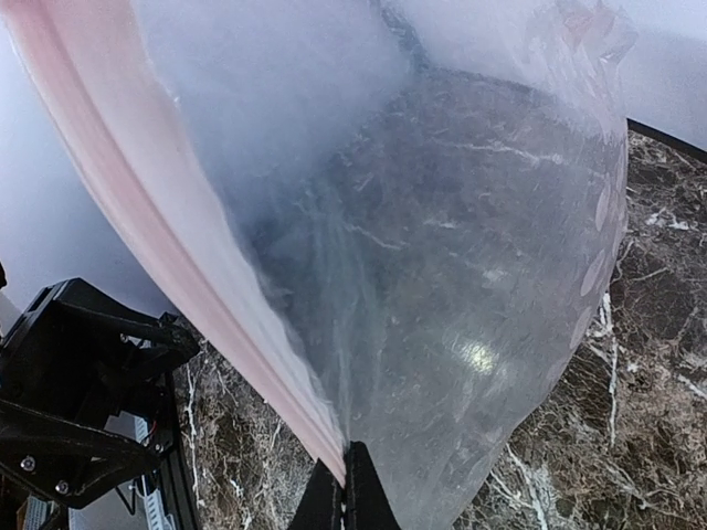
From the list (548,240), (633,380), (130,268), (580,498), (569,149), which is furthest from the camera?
(130,268)

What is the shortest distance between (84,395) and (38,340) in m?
0.040

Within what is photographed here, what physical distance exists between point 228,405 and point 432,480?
303mm

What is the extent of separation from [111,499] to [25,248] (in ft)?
1.548

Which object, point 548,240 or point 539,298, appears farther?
point 548,240

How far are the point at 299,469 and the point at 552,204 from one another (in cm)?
38.0

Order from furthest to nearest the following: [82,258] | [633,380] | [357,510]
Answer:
[82,258], [633,380], [357,510]

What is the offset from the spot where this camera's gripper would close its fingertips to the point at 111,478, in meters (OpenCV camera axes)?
(-0.098, 0.037, 0.028)

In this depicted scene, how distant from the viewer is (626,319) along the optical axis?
248 mm

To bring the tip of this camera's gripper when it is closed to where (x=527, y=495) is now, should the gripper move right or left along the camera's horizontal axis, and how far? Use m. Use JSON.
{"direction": "right", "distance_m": 0.139}

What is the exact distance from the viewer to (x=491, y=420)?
27.9 centimetres

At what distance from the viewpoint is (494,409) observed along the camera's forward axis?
0.927 ft

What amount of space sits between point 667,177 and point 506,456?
1.007 feet

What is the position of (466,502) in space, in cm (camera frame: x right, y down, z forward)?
(9.9, 18.9, 25.0)

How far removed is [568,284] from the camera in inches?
11.73

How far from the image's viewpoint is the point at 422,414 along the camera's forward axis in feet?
1.004

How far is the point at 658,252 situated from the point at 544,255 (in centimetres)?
11.4

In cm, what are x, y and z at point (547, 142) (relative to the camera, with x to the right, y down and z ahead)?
(24.1, -14.5, 38.7)

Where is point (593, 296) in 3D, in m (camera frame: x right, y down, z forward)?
(0.216, 0.026, 0.277)

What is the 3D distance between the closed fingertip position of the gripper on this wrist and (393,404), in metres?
0.243

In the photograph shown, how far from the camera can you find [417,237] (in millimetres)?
424

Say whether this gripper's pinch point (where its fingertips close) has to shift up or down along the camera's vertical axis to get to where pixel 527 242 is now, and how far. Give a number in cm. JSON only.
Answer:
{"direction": "up", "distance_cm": 7.5}

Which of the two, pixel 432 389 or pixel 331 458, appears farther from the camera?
pixel 432 389

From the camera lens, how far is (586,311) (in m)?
0.275

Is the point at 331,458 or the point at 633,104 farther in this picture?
the point at 633,104

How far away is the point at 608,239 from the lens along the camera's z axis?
0.291 m

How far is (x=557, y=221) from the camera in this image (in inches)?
13.18
